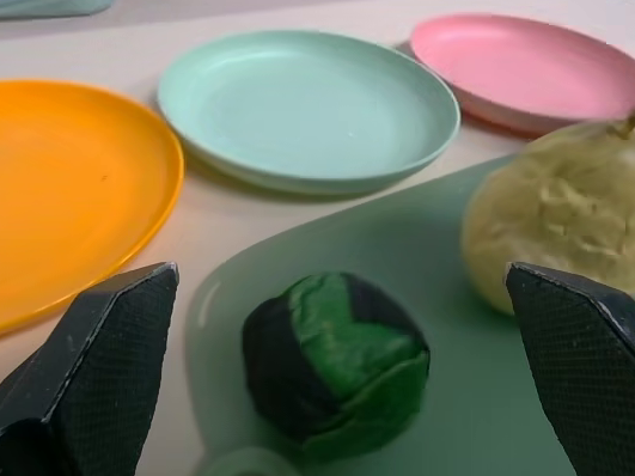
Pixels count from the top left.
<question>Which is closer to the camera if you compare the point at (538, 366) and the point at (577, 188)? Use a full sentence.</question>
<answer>For the point at (538, 366) versus the point at (577, 188), closer to the camera is the point at (538, 366).</answer>
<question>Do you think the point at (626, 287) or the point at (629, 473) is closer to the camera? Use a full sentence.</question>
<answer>In the depth comparison of the point at (626, 287) and the point at (629, 473), the closer one is the point at (629, 473).</answer>
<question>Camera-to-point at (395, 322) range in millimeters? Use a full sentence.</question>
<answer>The camera is separated from the point at (395, 322) by 144 millimeters.</answer>
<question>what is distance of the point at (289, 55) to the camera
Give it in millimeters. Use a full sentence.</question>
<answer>Along the camera's viewing axis, the point at (289, 55) is 386 millimeters out.</answer>
